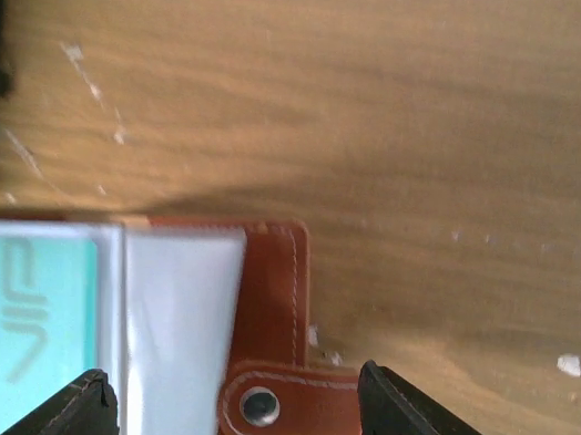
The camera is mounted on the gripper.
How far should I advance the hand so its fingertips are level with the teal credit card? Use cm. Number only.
6.3
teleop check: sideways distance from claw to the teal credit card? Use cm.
left by 7.5
